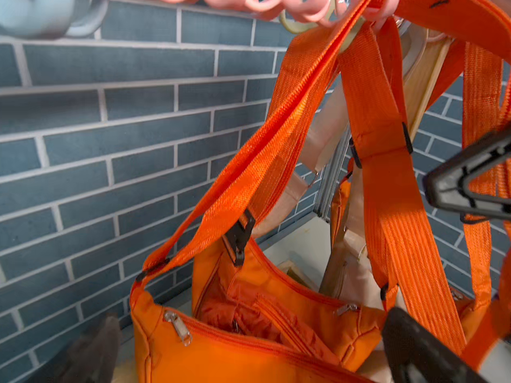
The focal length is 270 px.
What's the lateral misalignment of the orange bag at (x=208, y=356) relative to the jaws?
Estimate: 4.1 centimetres left.

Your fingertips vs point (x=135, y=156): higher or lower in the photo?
The fingertips are lower in the photo.

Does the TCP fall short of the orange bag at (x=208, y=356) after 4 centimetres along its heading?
Yes

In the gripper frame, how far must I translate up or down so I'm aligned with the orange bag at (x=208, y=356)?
Moving 18.7 centimetres down aligns it.

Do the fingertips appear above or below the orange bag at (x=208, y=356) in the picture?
The fingertips appear above the orange bag at (x=208, y=356) in the picture.

